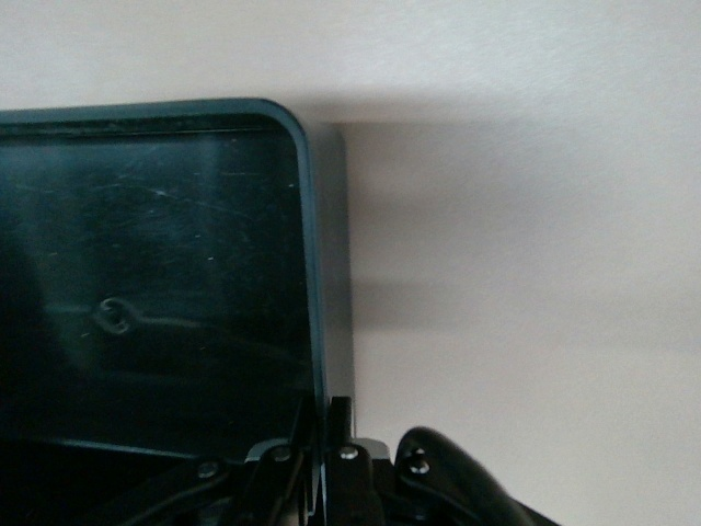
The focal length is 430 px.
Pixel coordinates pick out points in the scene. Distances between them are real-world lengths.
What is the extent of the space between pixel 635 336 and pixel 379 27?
0.21 meters

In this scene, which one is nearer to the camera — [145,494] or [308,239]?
[145,494]

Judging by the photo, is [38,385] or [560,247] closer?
[560,247]

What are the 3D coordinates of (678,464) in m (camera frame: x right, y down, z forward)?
(0.201, 0.123, 0.260)

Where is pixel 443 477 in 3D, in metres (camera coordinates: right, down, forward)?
(0.022, 0.052, 0.104)

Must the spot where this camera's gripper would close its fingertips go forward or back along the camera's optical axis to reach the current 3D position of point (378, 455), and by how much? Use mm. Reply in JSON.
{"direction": "back", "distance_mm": 35}

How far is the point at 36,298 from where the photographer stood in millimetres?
271

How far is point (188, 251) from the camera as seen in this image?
0.25 meters

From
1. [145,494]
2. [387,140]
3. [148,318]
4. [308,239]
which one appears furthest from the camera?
[148,318]

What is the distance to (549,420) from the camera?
25.9 centimetres

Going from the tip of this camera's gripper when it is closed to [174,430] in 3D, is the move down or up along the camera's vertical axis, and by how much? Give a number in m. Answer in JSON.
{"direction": "down", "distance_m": 0.052}

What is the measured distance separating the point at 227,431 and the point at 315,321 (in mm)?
180

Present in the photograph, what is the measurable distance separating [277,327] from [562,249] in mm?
164

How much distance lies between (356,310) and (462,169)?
99mm

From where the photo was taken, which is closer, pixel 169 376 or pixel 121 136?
pixel 121 136

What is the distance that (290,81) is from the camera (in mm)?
206

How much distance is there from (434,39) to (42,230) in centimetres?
24.9

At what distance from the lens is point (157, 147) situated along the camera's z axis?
0.742 ft

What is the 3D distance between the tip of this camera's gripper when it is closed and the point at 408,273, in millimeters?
99

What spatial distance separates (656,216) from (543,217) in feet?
0.18

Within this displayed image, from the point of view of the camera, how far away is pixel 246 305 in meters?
0.25

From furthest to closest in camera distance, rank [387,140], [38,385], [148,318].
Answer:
[38,385] → [148,318] → [387,140]

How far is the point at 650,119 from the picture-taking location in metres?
0.19

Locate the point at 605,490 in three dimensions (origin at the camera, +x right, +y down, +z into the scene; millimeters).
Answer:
(164, 147, 274)

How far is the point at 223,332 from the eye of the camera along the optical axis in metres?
0.26

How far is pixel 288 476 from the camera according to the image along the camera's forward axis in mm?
107

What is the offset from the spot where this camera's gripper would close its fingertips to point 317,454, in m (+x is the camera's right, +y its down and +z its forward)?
(-0.001, 0.003, -0.024)
